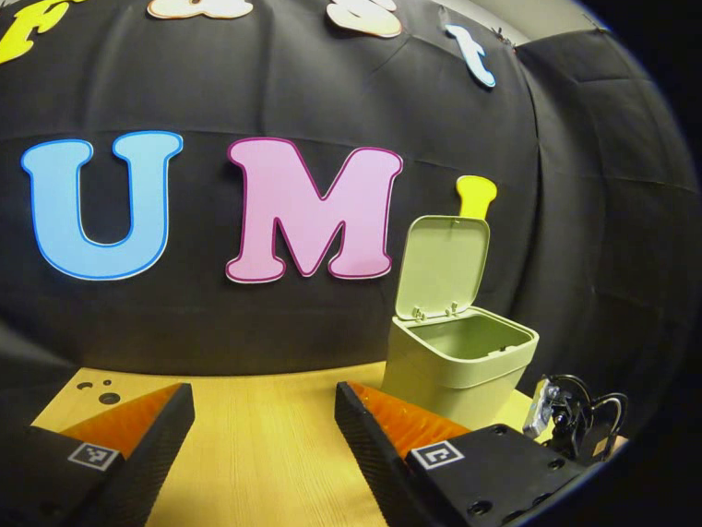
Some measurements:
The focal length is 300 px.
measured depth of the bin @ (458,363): 34.1 cm
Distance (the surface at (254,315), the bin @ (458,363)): 42.4 cm
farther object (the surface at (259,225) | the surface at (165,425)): the surface at (259,225)
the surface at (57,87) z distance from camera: 25.6 cm
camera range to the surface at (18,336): 34.3 cm
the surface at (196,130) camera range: 42.9 cm
